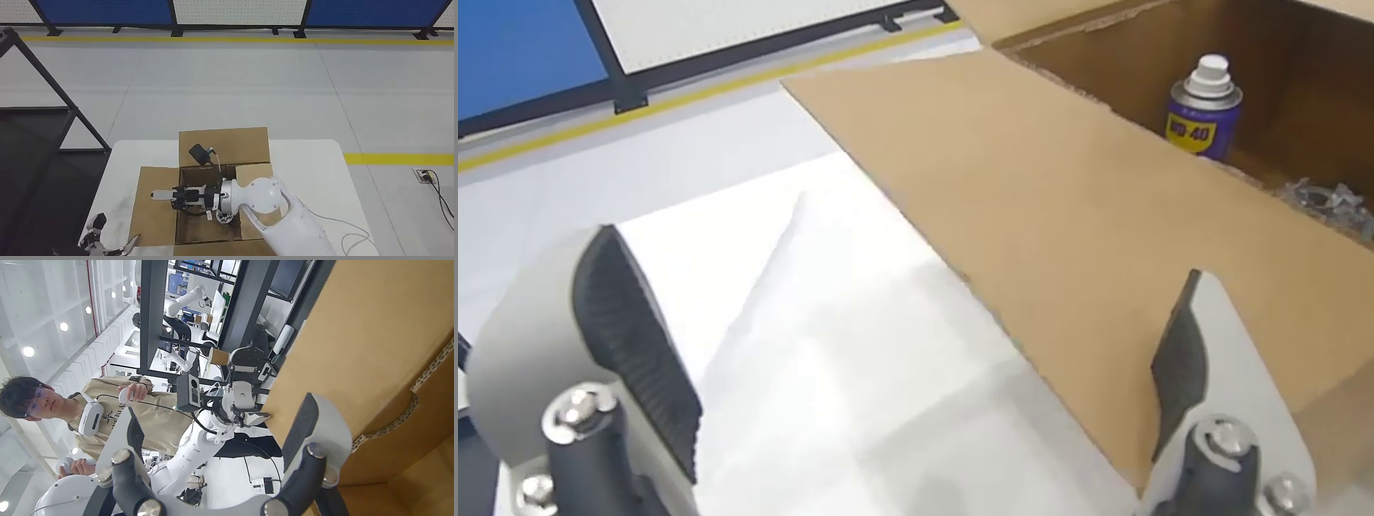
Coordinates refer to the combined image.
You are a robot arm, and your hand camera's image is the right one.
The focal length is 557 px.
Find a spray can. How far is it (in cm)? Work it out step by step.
Location: (1202, 103)
Edge pixels: (1170, 95), (1240, 112)
Apparent span = √((1240 − 1170)² + (112 − 95)²) = 72 px
Real span ≈ 4.4 cm
Depth = focal length × real span ÷ apparent span = 557 × 4.4 ÷ 72 = 34.0 cm
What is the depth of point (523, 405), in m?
0.076
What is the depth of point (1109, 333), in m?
0.145
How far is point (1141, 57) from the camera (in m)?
0.361
